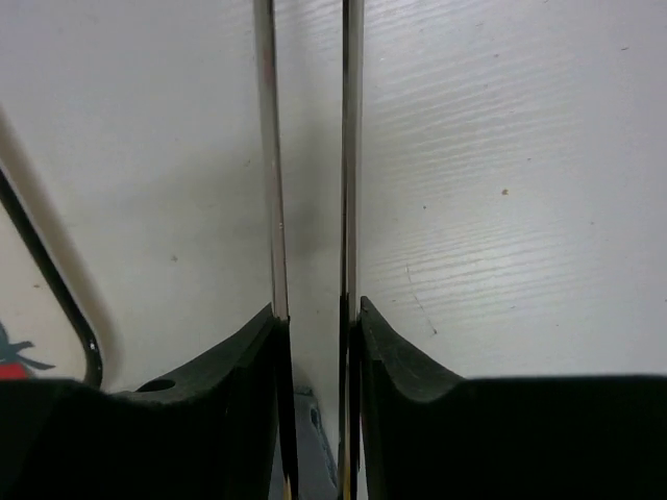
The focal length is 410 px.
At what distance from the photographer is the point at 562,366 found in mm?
202

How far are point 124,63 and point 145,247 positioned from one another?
2.99 inches

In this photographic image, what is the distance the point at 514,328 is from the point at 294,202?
119mm

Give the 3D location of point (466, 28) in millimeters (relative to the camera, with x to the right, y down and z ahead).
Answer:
(48, -82, 149)

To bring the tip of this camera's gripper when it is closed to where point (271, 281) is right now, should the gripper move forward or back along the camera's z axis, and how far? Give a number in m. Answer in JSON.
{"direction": "forward", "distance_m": 0.037}

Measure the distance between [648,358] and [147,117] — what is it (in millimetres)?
254

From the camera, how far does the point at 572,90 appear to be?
0.155 m

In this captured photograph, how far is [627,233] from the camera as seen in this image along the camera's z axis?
0.577 ft

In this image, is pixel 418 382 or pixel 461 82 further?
pixel 461 82

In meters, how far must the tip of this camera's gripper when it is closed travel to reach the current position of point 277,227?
0.046

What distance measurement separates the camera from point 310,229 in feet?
0.587

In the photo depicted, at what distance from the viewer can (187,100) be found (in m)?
0.161

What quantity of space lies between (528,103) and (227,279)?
146 millimetres

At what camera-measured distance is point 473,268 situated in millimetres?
184

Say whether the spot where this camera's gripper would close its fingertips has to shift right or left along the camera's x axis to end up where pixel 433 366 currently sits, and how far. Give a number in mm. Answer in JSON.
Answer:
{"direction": "right", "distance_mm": 25}

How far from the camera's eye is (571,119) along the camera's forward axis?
0.159 metres

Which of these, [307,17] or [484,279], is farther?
[484,279]

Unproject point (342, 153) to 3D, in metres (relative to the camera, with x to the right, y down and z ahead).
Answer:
(0.003, -0.040, 0.166)

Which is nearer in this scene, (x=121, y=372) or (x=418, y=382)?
(x=418, y=382)

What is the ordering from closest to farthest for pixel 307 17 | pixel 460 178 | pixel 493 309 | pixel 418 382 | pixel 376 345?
pixel 418 382 → pixel 376 345 → pixel 307 17 → pixel 460 178 → pixel 493 309

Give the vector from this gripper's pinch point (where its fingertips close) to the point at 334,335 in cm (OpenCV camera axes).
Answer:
(0.4, 2.1, 5.0)

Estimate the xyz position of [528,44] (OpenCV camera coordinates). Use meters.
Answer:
(0.071, -0.077, 0.150)

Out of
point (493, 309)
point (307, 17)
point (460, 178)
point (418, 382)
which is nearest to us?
point (418, 382)

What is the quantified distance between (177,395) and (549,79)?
0.539 feet

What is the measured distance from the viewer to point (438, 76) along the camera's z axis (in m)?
0.155

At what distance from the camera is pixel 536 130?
161mm

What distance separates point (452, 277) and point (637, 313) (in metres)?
0.090
